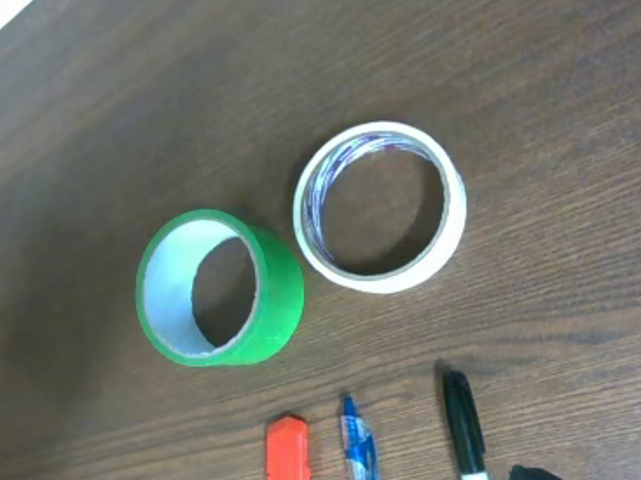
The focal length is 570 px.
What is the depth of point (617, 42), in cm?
27.5
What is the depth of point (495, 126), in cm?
30.0
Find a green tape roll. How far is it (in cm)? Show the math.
Position in the image: (203, 227)
Opposite edges: (137, 288), (303, 288)
Span in pixels = 303 - 137 = 166 px
Physical span ≈ 9.9 cm
Distance = focal length * physical span / span in pixels = 570 * 9.9 / 166 = 34.0 cm
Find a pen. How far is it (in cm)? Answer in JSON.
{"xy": [463, 425], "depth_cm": 28.3}
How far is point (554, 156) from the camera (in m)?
0.284
